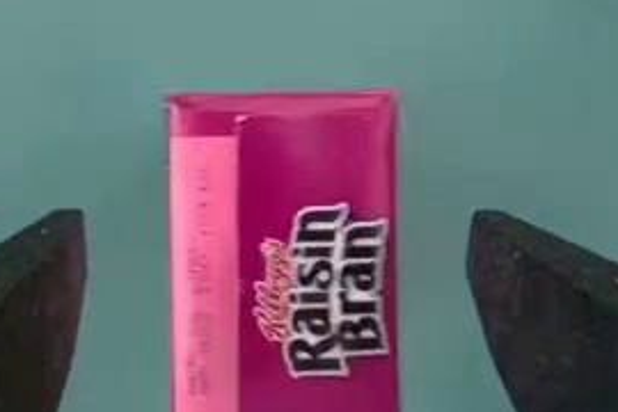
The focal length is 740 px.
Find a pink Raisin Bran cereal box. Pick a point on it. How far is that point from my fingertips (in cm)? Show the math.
Where the fingertips would meet: at (281, 242), depth ~ 11.0 cm
Pink Raisin Bran cereal box: at (284, 314), depth ~ 12.9 cm
Ahead = object depth - fingertip depth = 12.9 - 11.0 = 1.9 cm
Right of the fingertips ~ 0.2 cm
Down from the fingertips ~ 1.6 cm
Straight-line distance = sqrt(ahead**2 + right**2 + down**2) = sqrt(1.9**2 + 0.2**2 + 1.6**2) = 2.5 cm
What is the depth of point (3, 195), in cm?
25.0
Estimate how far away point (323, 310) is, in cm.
12.9
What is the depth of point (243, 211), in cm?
12.8
